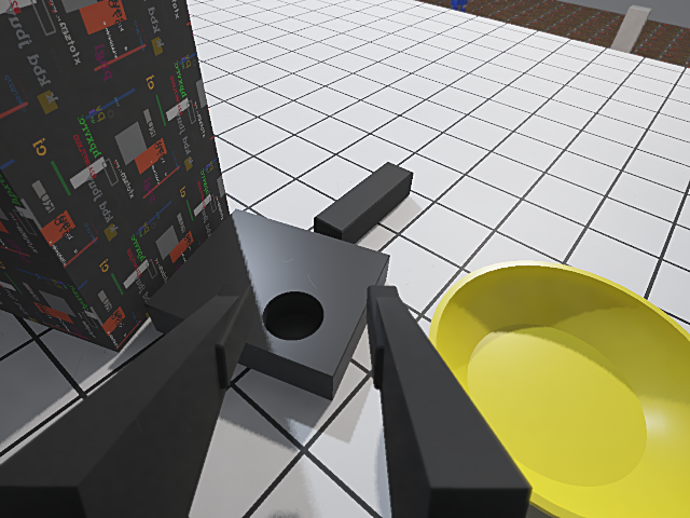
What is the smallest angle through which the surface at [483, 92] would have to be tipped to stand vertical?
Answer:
90 degrees.
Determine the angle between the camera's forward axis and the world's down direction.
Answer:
45 degrees.
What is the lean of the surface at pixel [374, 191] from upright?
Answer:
90 degrees.
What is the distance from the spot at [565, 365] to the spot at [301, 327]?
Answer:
115 mm.
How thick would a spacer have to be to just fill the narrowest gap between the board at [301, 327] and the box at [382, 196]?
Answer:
6 mm.
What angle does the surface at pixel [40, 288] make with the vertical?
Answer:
0 degrees.
